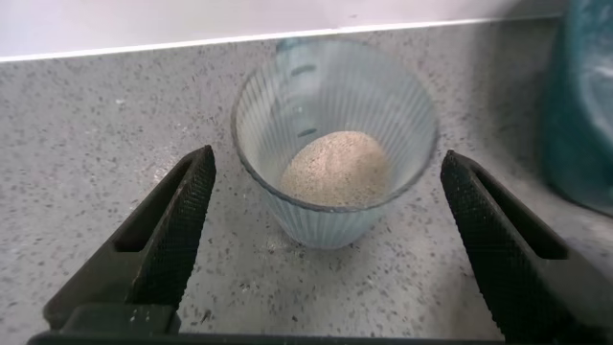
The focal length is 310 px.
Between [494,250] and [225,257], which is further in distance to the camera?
[225,257]

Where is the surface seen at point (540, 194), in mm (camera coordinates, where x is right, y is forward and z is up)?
(169, 216, -16)

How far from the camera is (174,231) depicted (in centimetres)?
8.5

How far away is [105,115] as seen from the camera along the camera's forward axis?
0.851ft

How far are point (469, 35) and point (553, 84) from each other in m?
0.115

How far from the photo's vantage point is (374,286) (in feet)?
0.642

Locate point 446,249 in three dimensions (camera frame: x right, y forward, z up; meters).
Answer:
(0.097, 0.204, -0.052)

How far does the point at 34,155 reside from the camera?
245mm

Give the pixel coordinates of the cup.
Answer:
(334, 144)

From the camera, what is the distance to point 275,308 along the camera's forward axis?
192 mm

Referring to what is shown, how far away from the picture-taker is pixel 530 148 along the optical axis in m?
0.232

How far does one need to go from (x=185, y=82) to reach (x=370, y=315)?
0.234m

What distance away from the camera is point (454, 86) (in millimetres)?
259

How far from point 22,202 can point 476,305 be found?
0.323 m

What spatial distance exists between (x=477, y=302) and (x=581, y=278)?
14.0 centimetres

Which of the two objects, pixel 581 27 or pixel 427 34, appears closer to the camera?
pixel 581 27

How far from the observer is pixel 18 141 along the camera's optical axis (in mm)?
250

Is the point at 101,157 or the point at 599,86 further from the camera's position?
the point at 101,157
